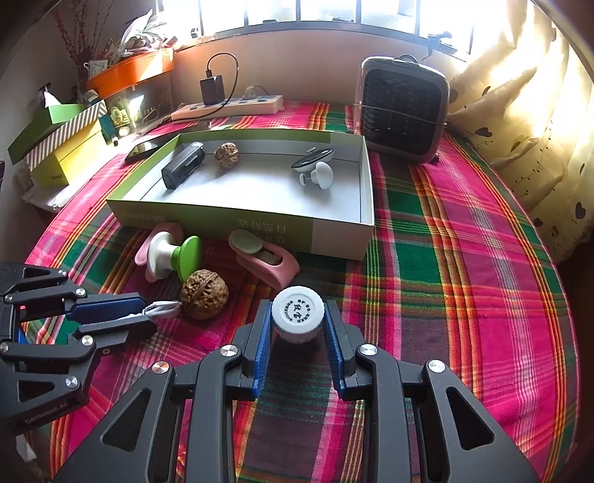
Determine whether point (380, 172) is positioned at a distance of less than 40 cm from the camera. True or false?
true
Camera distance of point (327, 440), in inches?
It's roughly 3.4 in from the lens.
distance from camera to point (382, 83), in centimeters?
19.8 cm or so.
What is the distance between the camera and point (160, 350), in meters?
It's 0.116 m away.
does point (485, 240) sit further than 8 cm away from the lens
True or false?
true
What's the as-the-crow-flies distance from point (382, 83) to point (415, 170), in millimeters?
115 mm or so.
